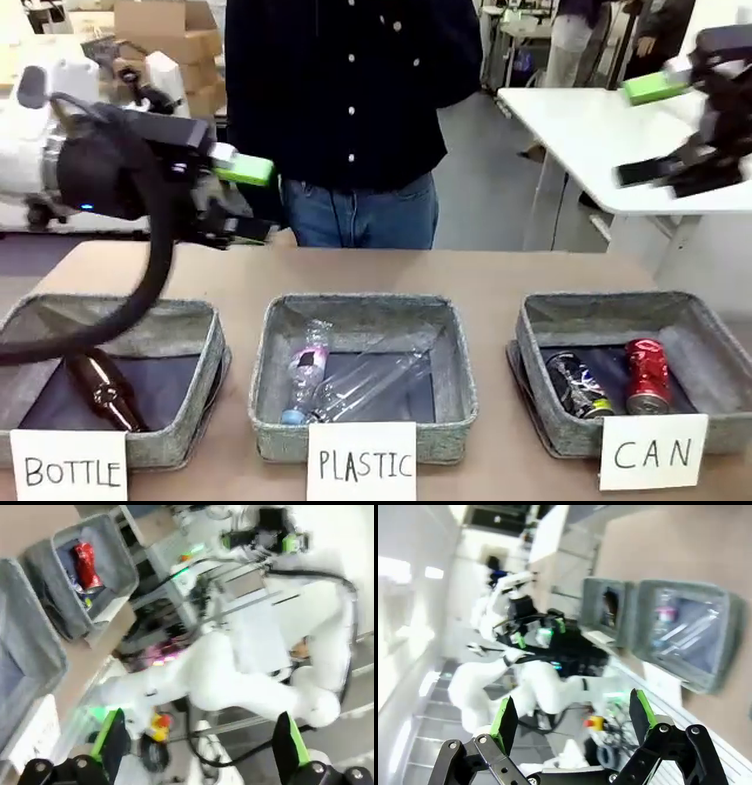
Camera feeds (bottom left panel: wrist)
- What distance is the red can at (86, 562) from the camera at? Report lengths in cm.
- roughly 62.5 cm
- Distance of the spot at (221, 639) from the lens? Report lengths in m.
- roughly 0.736 m
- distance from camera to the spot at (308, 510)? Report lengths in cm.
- roughly 284.8 cm
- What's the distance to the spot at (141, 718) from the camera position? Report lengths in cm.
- roughly 79.3 cm
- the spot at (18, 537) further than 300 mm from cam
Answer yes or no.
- yes
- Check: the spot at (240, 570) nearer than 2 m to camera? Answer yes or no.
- no
